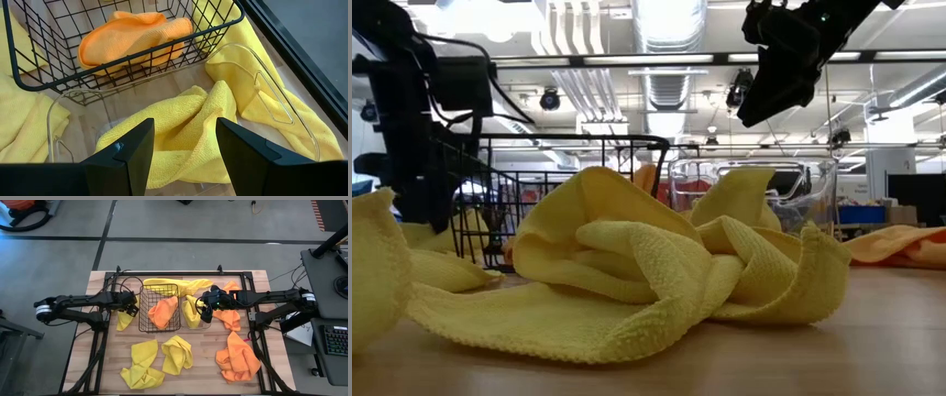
Operator: Is the yellow towel @ (179,131) positioned less than 8.6 centimeters from the arm's fingertips?
Robot: no
